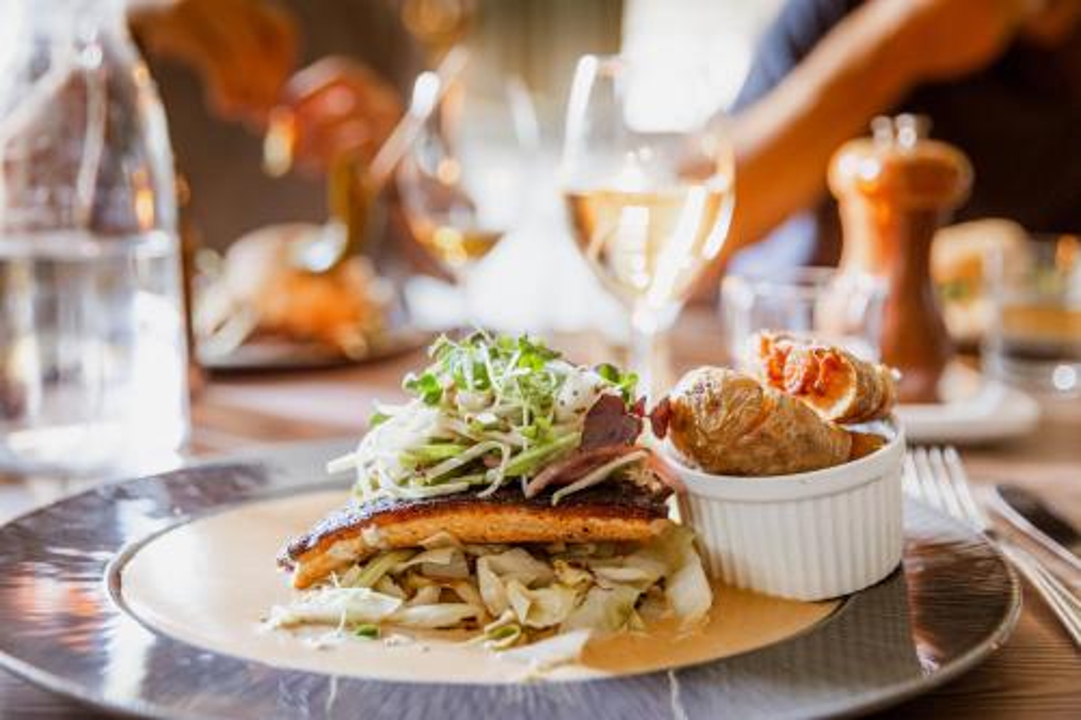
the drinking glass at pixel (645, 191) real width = 8.2 cm.
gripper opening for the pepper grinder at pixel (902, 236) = 6.9 cm.
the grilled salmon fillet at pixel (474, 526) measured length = 13.7 cm.
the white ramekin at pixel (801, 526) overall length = 7.4 cm.
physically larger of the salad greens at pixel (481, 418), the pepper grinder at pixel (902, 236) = The pepper grinder.
